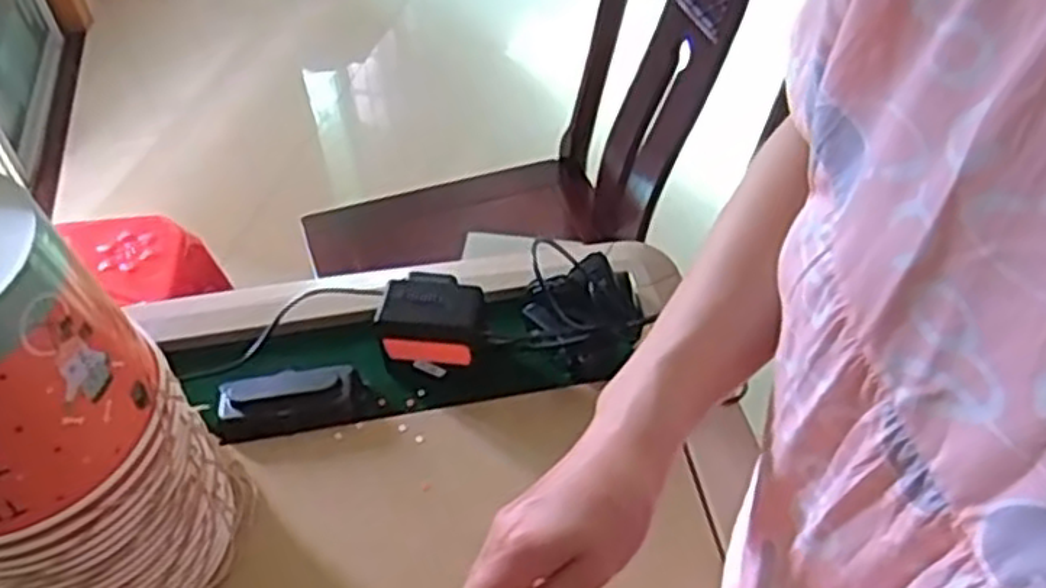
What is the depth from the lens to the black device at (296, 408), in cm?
70.0
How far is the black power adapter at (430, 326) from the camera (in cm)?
71.6
